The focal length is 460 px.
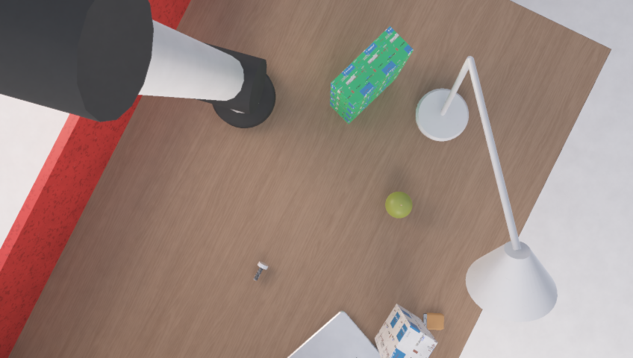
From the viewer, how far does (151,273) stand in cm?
105.2

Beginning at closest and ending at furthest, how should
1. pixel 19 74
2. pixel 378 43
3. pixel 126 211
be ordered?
pixel 19 74, pixel 378 43, pixel 126 211

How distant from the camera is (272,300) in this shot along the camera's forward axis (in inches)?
41.11

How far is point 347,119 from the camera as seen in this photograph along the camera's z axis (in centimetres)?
101.1

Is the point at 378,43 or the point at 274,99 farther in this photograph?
the point at 274,99

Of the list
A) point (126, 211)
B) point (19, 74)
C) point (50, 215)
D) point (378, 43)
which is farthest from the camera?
point (126, 211)

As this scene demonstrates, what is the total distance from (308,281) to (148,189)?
0.43m

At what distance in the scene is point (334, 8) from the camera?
1.06 meters

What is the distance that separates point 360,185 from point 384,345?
349mm

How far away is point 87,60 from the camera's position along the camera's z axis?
0.31 metres

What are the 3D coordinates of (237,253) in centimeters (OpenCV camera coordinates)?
(-18.3, 17.3, 104.9)

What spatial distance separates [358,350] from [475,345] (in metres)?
0.81

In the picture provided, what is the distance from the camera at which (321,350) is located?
102.7 centimetres

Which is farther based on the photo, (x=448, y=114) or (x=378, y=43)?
(x=448, y=114)

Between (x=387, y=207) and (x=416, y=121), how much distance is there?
210 millimetres

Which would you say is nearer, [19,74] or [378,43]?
[19,74]

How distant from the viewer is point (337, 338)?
40.42 inches

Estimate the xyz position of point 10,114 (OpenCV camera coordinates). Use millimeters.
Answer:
(-1145, -242, 1708)

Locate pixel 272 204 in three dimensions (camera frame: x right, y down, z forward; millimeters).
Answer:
(-102, 59, 1050)

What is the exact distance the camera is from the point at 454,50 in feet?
3.45

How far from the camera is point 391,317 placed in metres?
1.01

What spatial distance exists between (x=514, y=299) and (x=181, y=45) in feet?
2.04

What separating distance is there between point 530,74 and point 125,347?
3.675 ft
